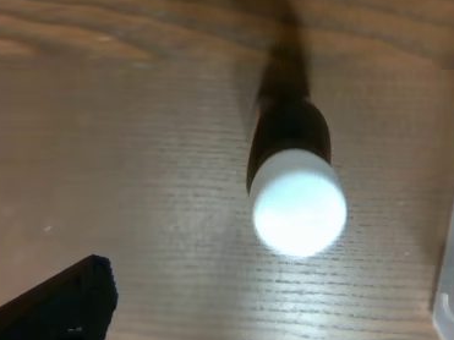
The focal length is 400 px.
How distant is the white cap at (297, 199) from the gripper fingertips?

Roughly 0.029 m.

